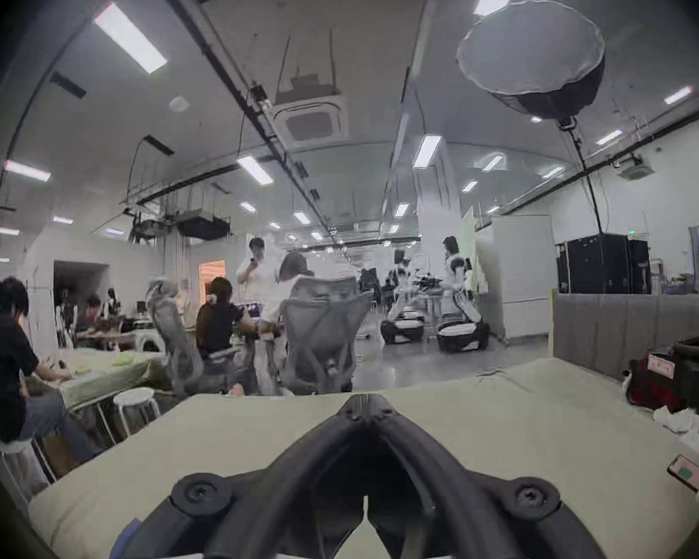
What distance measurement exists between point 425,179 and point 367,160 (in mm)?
1954

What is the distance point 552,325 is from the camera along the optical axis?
3.146ft

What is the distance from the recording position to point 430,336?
3687 millimetres

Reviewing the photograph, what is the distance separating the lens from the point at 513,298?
8.905ft

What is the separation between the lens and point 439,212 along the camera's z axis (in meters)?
5.82

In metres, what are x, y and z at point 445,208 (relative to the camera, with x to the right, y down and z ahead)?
(2.489, -1.894, 5.771)

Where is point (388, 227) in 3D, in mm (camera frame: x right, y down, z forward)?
(1353, -1846, 8165)

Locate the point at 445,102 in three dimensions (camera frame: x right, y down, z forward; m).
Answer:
(2.111, -4.136, 4.249)

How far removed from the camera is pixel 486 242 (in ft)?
10.36

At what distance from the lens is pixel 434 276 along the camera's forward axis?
2.82 m

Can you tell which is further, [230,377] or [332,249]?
[332,249]

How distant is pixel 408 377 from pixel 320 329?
1.51m

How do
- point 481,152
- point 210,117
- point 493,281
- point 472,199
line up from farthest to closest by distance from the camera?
1. point 472,199
2. point 481,152
3. point 210,117
4. point 493,281

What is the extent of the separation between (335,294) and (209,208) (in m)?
7.39

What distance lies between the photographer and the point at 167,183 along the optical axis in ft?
19.48

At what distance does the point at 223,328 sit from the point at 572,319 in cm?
216.4

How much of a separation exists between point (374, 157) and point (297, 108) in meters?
4.63

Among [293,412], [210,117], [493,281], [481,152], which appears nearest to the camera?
[293,412]

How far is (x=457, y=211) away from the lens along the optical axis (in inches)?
224.33

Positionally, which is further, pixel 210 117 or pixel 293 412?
pixel 210 117

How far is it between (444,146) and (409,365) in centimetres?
606.4

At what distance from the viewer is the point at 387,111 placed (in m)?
4.69
